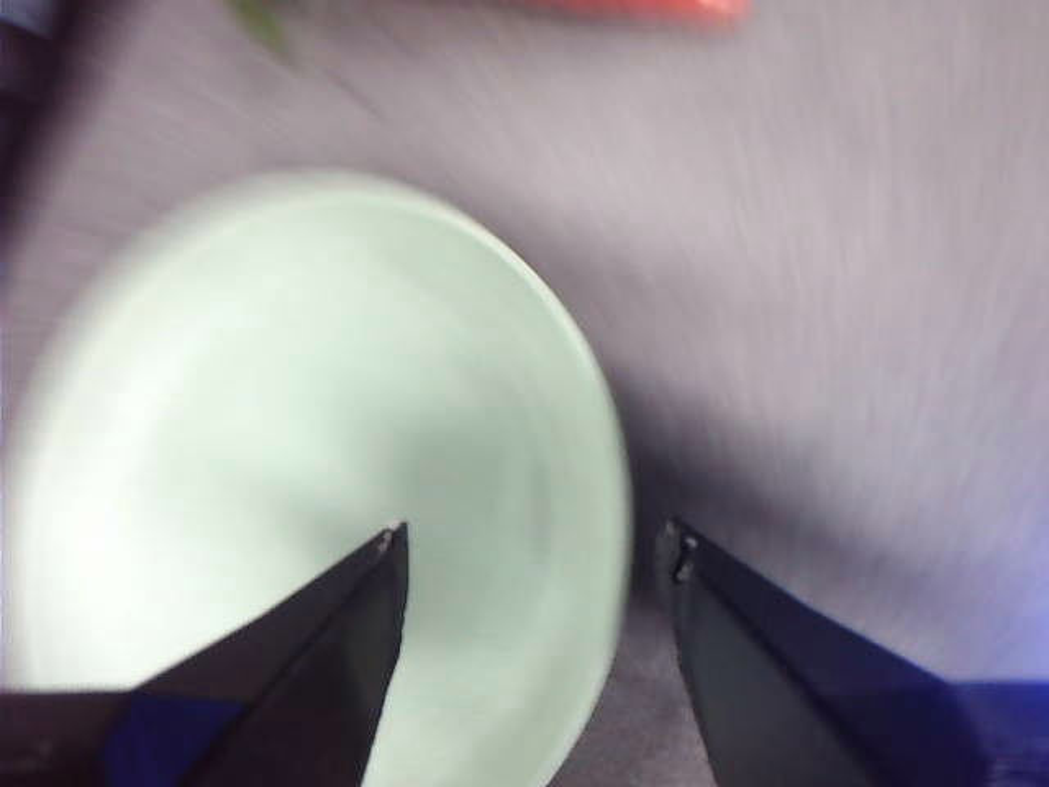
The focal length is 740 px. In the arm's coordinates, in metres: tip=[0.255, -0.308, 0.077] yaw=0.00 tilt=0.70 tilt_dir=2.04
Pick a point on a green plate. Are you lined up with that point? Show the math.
Green plate: at (318, 361)
Spot straight below the gripper: (624, 558)
Gap right in the picture ≈ -0.094 m
Gap up in the picture ≈ 0.062 m
Picture right, in the arm's axes = (cos(yaw), sin(yaw)) = (cos(0.00), sin(0.00)) = (1.000, 0.000)
Picture up, in the arm's axes = (-sin(yaw), cos(yaw)) = (0.000, 1.000)
Move = gap right × picture right + gap up × picture up = -0.094 × (1.000, 0.000) + 0.062 × (0.000, 1.000) = (-0.094, 0.062) m
Target = tip + move = (0.255, -0.308) + (-0.094, 0.062) = (0.161, -0.246) m
Length of the move = √((-0.094)² + 0.062²) = 0.113 m
Lined up (within 0.02 m)? 0.113 ≥ 0.02, so no
